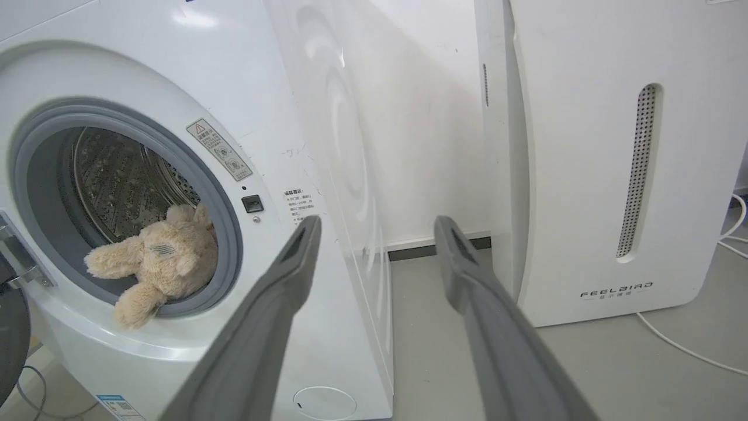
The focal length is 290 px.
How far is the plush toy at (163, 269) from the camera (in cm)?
48.2
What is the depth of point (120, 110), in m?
0.323
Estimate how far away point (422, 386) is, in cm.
59.0
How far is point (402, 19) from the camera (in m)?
0.705
